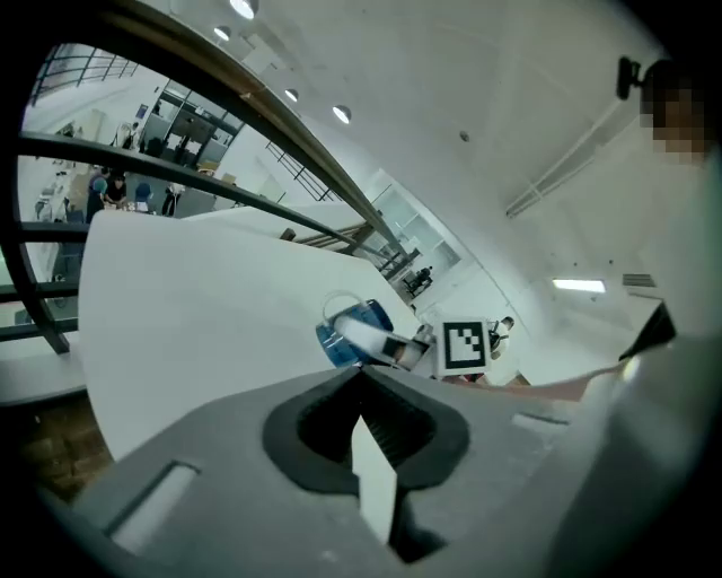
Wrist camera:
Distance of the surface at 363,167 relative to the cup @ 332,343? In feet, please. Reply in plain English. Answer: It comes to 17.1 ft.
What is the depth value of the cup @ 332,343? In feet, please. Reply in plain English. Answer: About 0.7 ft from the camera.
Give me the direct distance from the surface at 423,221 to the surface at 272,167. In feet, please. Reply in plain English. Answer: I'd say 16.8 ft.
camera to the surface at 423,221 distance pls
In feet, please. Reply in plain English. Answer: The surface at 423,221 sits about 14.8 ft away.
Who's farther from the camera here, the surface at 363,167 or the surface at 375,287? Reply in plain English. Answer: I think the surface at 363,167.
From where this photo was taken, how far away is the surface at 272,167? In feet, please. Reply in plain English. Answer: I'd say 15.0 ft.
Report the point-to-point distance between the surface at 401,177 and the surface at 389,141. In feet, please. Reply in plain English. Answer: I'd say 3.4 ft.
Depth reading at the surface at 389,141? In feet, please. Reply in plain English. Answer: Maybe 11.6 ft.
